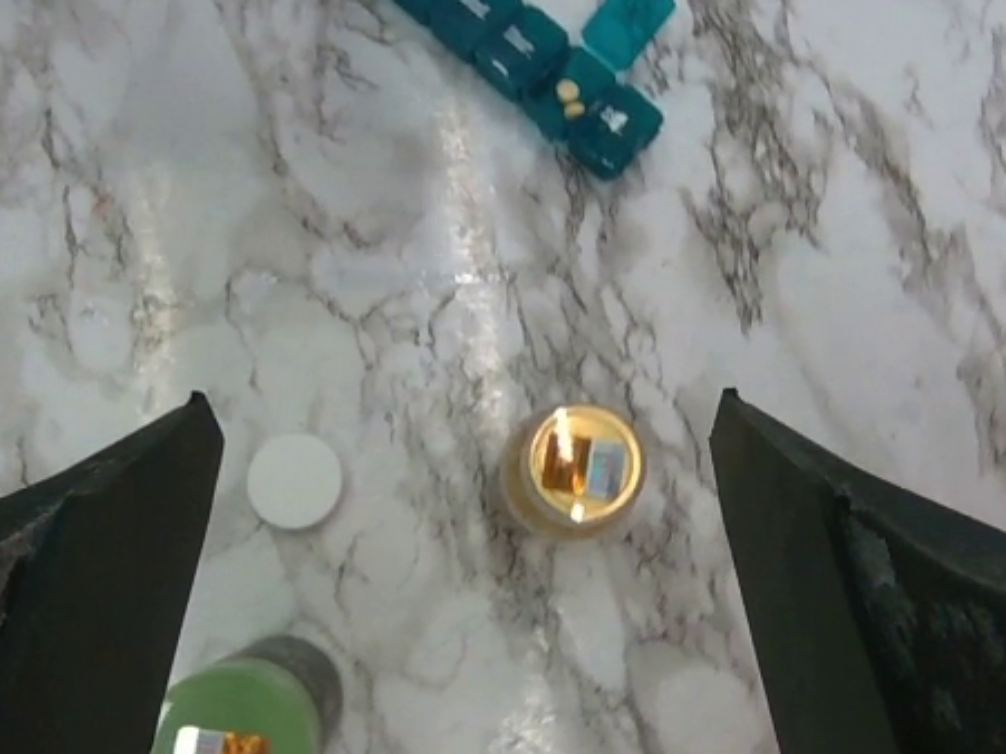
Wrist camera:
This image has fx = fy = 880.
**Determine the physical width of the white cap @ (295,476). Answer in cm. Return JSON.**
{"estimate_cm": 3.7}

**Need to know the nearer one: the green bottle @ (246,728) or the white cap @ (295,476). Return JSON.**
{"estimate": "green bottle"}

**Estimate the true distance between the white cap @ (295,476) and the green bottle @ (246,728). Answer in cm. Return JSON.**
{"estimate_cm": 12.3}

